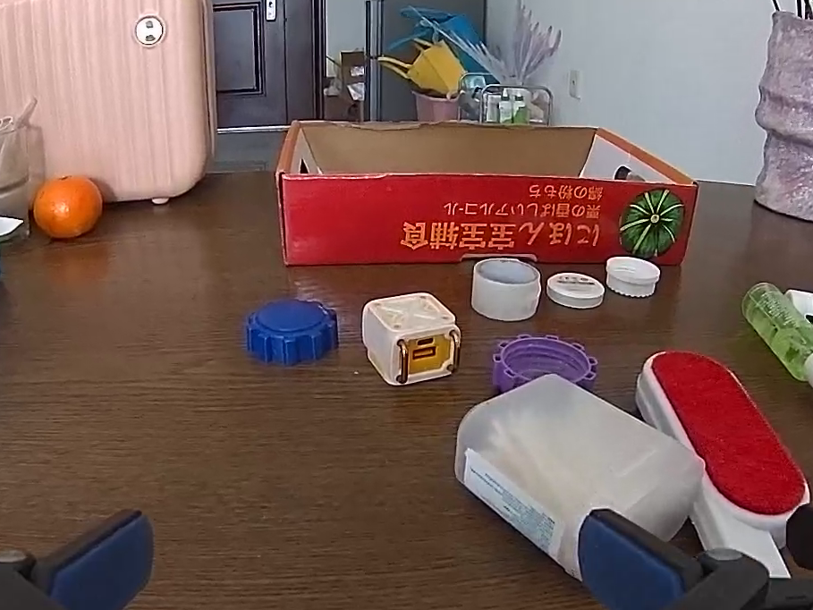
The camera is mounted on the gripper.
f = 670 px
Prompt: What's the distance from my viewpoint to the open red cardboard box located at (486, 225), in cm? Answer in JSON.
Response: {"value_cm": 48.5}

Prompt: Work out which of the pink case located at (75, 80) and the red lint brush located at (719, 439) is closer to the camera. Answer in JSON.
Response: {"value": "red lint brush"}

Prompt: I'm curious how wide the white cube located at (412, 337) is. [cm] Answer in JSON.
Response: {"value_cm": 5.2}

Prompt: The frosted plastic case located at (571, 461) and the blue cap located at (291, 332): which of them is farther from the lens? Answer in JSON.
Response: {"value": "blue cap"}

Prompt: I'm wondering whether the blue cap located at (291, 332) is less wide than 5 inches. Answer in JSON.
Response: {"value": true}

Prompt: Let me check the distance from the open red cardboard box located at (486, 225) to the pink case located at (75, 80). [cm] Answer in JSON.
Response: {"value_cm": 40.4}

